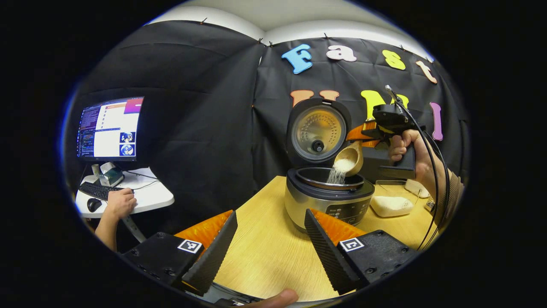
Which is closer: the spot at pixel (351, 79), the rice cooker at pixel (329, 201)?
It looks like the rice cooker at pixel (329, 201) is nearer.
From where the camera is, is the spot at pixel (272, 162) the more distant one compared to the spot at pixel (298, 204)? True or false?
True.
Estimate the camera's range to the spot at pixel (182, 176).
The camera is 629mm from the spot at pixel (182, 176).
